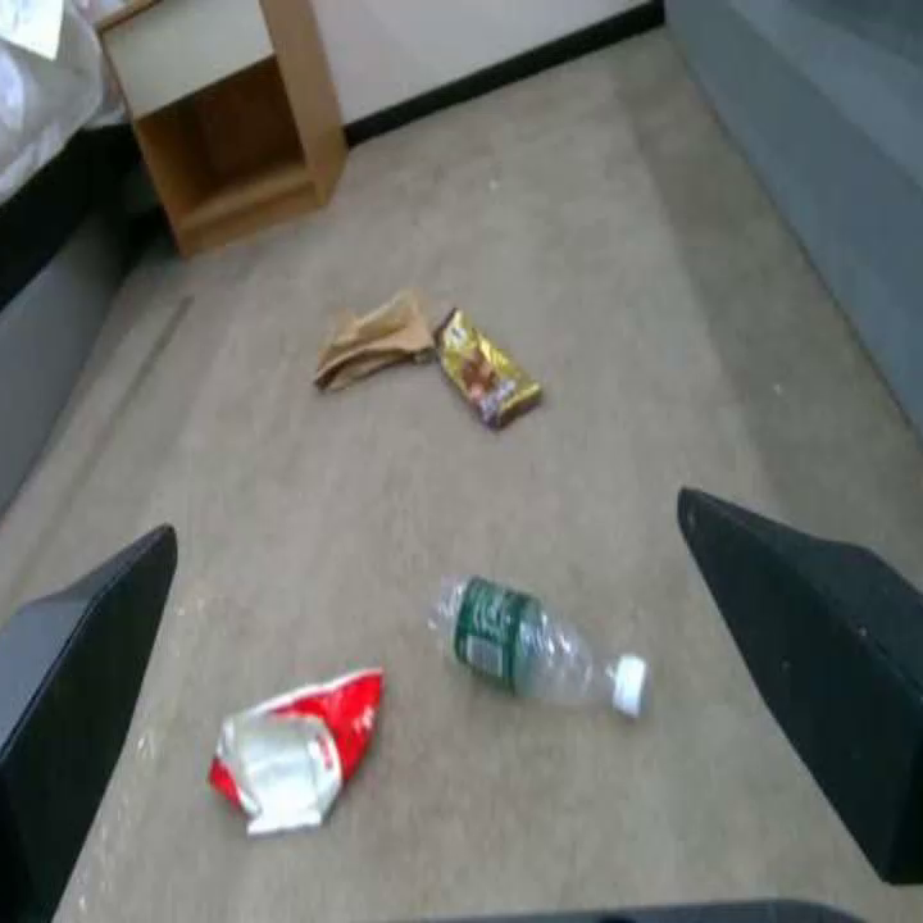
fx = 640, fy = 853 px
Which has more distance from the camera: the gold-brown snack wrapper seen at (492, 382) or the red-white wrapper seen at (287, 751)?
A: the gold-brown snack wrapper
B: the red-white wrapper
A
Guess the length of the red-white wrapper seen at (287, 751).
A: 14 cm
B: 23 cm
A
i wonder if the gold-brown snack wrapper seen at (492, 382) is wider than 20 cm
A: Yes
B: No
B
what depth is the bottle at
A: 51 cm
B: 77 cm
C: 115 cm
A
How much distance lies between the gold-brown snack wrapper seen at (492, 382) and the bottle seen at (496, 630), point to point?
A: 35 cm
B: 115 cm
C: 63 cm
A
